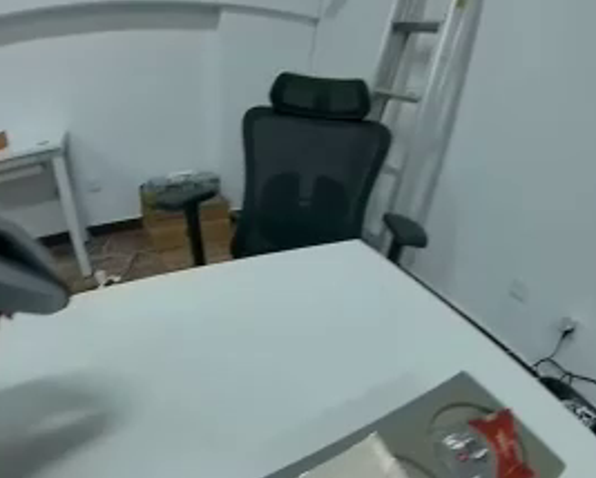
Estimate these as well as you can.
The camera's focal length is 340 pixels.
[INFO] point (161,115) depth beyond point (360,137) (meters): 0.99
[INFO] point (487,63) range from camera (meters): 1.49
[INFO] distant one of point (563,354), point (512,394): point (563,354)
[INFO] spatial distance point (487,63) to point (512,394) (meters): 1.68
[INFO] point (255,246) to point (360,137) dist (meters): 0.55
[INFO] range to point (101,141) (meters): 2.09
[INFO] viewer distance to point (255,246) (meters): 1.25
